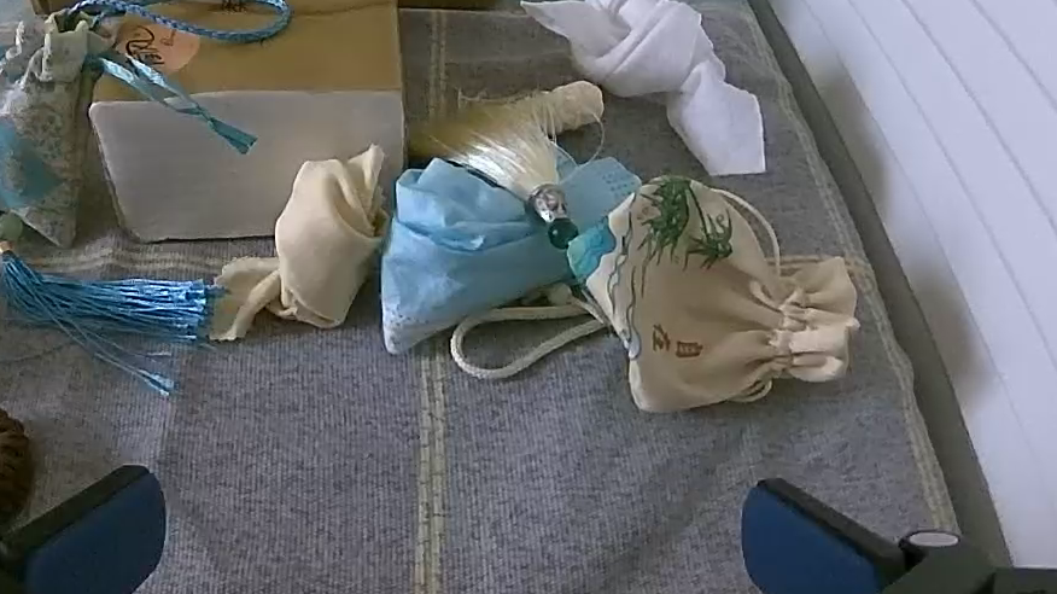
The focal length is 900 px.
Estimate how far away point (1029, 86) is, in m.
0.23
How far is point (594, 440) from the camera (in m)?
0.24
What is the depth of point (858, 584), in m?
0.09
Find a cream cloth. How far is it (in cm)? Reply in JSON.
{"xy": [330, 226], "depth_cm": 24.5}
